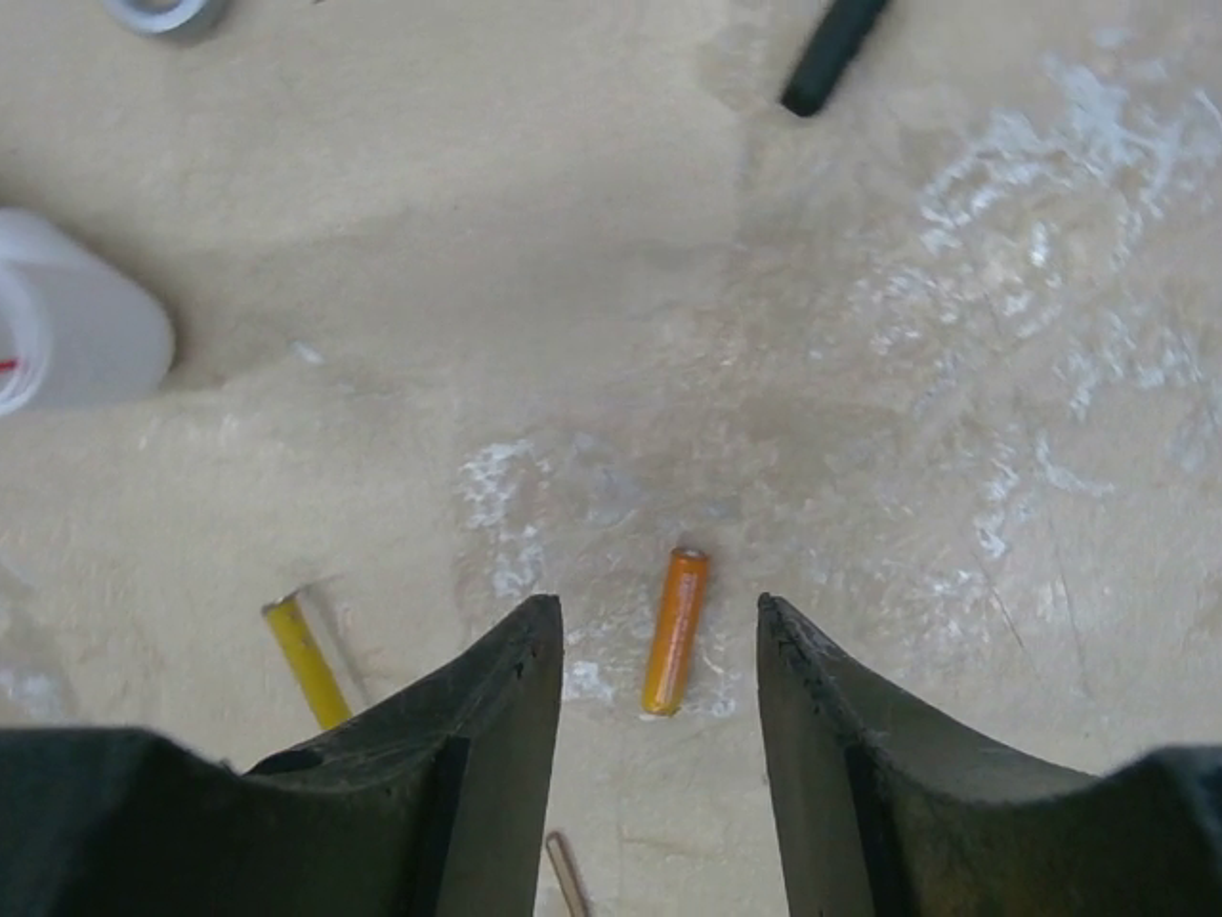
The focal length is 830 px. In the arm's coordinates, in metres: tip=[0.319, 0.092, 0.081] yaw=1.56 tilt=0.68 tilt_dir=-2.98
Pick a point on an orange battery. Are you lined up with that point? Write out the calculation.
Orange battery: at (690, 562)
Where the gripper would land, going straight down: (695, 535)
Gap right in the image ≈ 0.000 m
Gap up in the image ≈ -0.005 m
Image right, in the arm's axes = (cos(yaw), sin(yaw)) = (cos(1.56), sin(1.56)) = (0.011, 1.000)
Image up, in the arm's axes = (-sin(yaw), cos(yaw)) = (-1.000, 0.011)
Move = gap right × image right + gap up × image up = 0.000 × (0.011, 1.000) + (-0.005) × (-1.000, 0.011) = (0.005, 0.000) m
New position = tip + move = (0.319, 0.092) + (0.005, 0.000) = (0.324, 0.092) m
Distance to move = √(0.005² + 0.000²) = 0.005 m
Lined up (within 0.02 m)? 0.005 < 0.02, so yes
